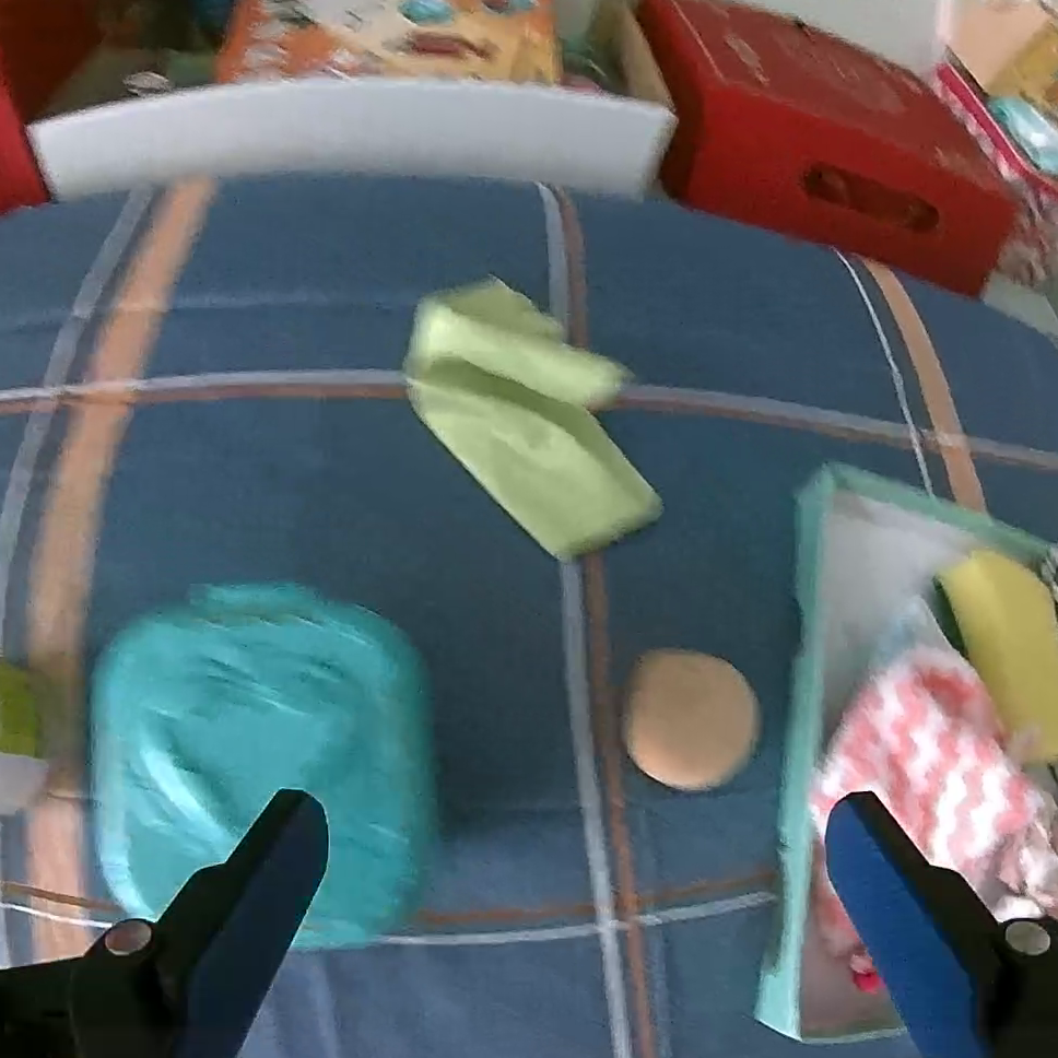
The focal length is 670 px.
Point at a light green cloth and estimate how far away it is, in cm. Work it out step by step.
Position in the image: (505, 395)
Edge pixels: (471, 473), (597, 354)
Apparent size = sqrt((597 - 471)^2 + (473 - 354)^2) = 173 px
Real size ≈ 6.7 cm
Depth = focal length * real size / apparent size = 670 * 6.7 / 173 = 25.9 cm
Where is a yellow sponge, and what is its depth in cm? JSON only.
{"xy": [1002, 611], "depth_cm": 25.5}
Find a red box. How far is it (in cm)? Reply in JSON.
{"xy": [802, 133], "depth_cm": 37.7}
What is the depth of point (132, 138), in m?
0.259
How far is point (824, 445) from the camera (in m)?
0.308
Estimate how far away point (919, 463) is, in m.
0.323
